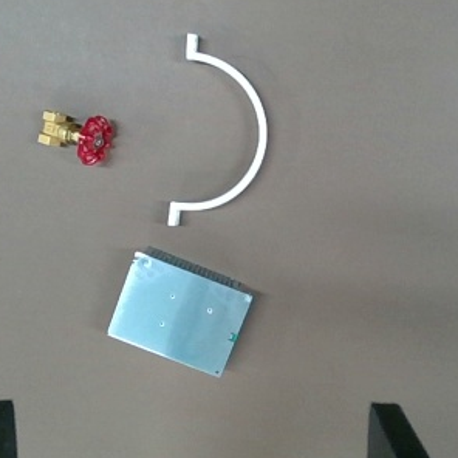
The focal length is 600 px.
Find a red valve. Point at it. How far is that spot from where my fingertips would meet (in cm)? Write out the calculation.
Where the fingertips would meet: pixel (191, 436), depth ≈ 16.4 cm
Red valve: pixel (98, 132), depth ≈ 61.1 cm
Ahead = object depth - fingertip depth = 61.1 - 16.4 = 44.7 cm
Right of the fingertips ≈ -12.3 cm
Down from the fingertips ≈ -14.1 cm
Straight-line distance = √(ahead² + right² + down²) = √(44.7² + (-12.3)² + (-14.1)²) = 48.5 cm
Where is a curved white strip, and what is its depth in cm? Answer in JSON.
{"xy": [195, 54], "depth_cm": 61.1}
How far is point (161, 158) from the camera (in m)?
0.643
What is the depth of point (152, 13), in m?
0.620
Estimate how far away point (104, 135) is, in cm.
61.8
